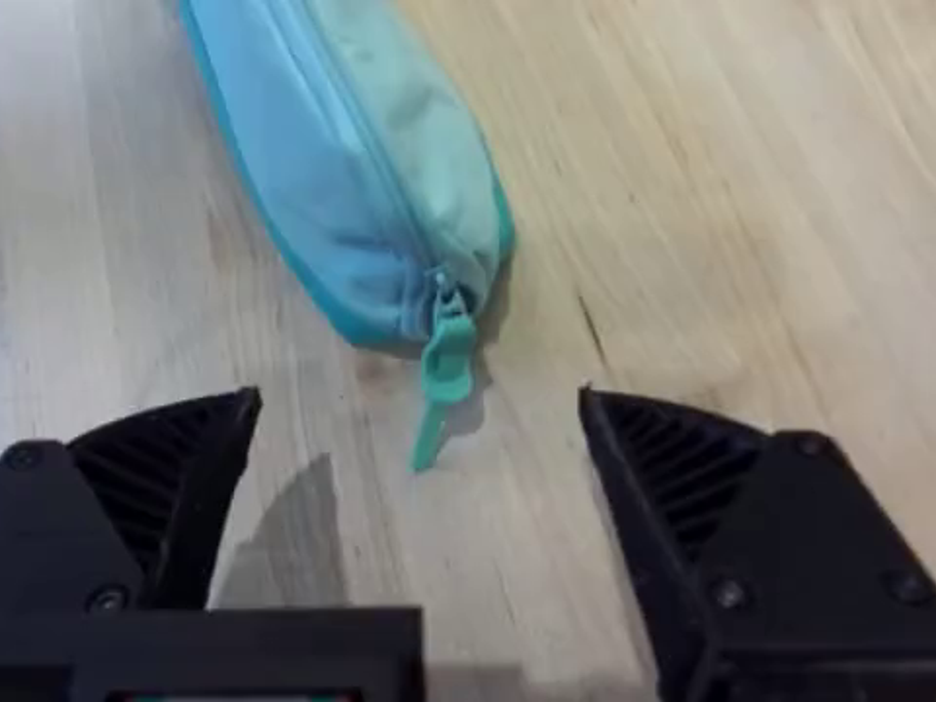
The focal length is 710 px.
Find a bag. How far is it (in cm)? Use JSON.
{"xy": [348, 123], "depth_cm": 20.1}
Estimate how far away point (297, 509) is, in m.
0.26
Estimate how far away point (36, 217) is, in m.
0.32
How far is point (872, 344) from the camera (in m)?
0.25
